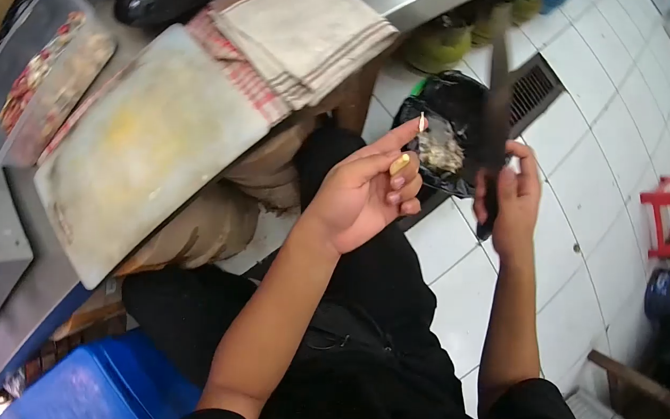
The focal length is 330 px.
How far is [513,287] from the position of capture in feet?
1.128

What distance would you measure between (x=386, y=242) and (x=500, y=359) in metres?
0.269

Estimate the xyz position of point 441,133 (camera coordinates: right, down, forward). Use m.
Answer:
(0.337, -0.234, 0.966)

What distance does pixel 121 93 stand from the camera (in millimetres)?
362

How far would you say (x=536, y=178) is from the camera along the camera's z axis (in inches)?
12.43

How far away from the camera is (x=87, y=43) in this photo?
0.338 m

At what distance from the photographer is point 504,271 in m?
0.363

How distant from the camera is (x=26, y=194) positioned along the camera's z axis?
13.66 inches

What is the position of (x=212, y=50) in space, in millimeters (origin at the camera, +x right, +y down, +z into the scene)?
(-148, -207, 363)

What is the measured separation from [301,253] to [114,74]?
14.81 inches

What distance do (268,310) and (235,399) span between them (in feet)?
0.392

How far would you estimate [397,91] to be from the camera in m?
1.313

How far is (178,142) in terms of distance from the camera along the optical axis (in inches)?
14.12

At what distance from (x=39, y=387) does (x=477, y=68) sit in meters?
1.654

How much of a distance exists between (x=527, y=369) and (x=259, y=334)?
1.135ft

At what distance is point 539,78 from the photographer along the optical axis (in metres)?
1.070

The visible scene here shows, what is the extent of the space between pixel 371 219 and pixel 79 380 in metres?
0.695

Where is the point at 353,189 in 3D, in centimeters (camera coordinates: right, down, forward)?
(1.7, -1.8, 29.7)
